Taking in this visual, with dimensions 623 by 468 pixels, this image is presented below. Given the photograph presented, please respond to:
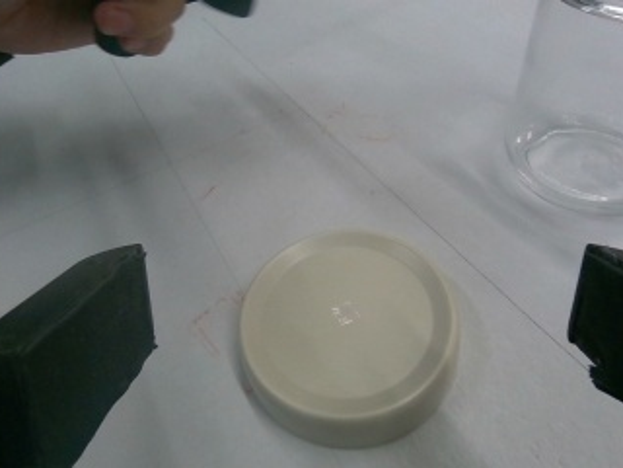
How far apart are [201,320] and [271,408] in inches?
2.15

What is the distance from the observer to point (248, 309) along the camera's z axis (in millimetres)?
166

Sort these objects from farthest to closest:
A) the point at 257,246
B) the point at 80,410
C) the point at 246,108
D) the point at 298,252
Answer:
the point at 246,108 > the point at 257,246 > the point at 298,252 > the point at 80,410

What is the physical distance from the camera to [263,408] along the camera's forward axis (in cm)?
15.8

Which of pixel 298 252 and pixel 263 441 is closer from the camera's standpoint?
pixel 263 441

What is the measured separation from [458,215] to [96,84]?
0.292 metres

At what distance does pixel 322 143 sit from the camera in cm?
25.6

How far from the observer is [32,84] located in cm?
34.5

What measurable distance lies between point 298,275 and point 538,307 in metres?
0.099

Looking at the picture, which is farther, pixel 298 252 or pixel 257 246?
pixel 257 246

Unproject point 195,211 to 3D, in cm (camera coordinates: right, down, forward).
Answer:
(-6.3, -1.2, 23.1)

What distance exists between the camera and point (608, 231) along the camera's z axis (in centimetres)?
19.0

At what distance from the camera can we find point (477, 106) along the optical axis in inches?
10.40

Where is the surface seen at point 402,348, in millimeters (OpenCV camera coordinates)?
(32, 40, 148)

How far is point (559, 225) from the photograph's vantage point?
196mm

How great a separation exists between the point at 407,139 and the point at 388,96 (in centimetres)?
4.8

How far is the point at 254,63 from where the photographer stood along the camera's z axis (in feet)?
1.079

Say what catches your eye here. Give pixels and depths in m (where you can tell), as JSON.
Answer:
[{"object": "jar", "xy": [620, 108]}, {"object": "lid", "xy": [347, 330], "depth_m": 0.155}]
